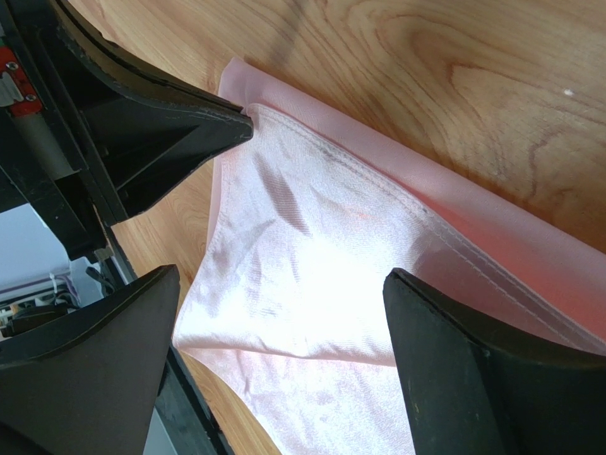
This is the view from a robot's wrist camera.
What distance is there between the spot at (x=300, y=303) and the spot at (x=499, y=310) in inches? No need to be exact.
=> 5 in
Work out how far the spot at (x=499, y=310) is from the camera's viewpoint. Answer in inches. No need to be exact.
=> 6 in
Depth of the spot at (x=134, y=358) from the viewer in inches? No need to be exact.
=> 4 in
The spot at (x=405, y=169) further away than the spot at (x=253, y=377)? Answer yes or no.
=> no
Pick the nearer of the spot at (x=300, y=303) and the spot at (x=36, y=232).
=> the spot at (x=300, y=303)
